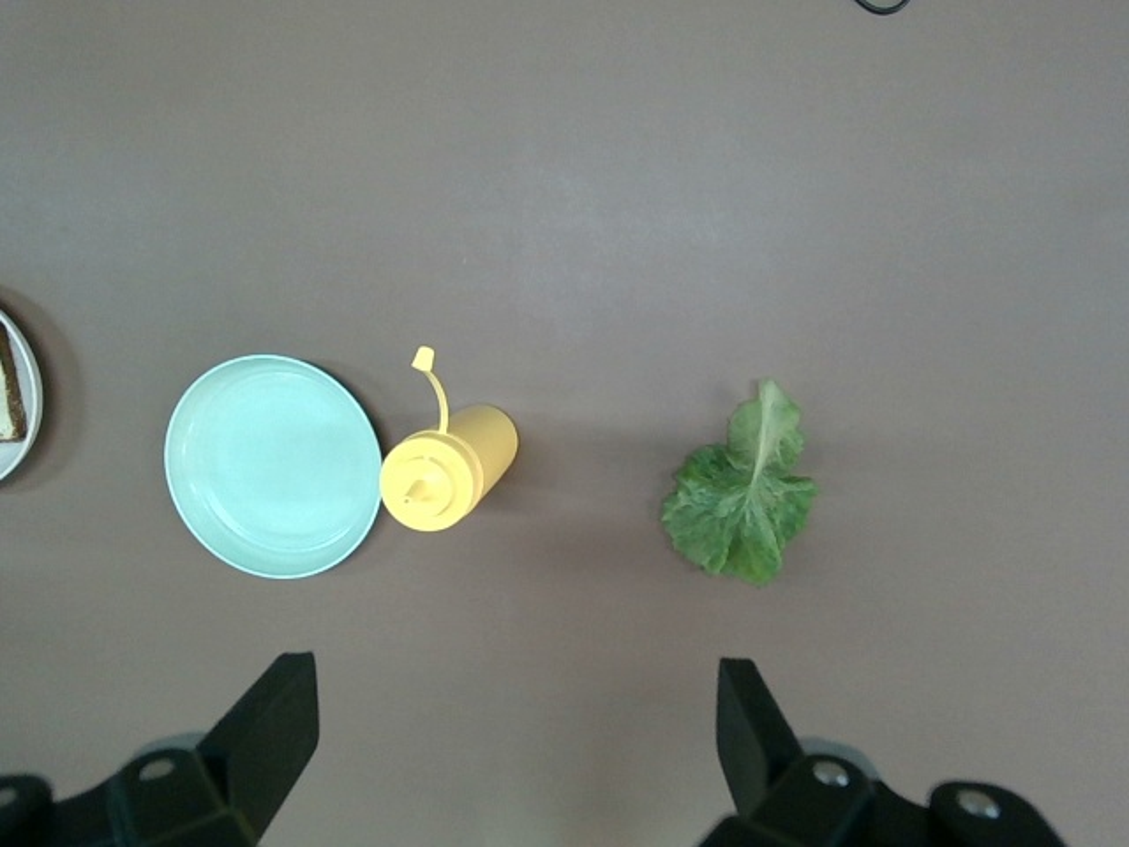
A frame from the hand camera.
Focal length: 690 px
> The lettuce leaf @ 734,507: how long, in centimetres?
15.7 cm
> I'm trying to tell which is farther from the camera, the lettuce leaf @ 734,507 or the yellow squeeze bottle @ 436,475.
The lettuce leaf
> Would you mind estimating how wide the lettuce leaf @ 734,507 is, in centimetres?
10.6 cm
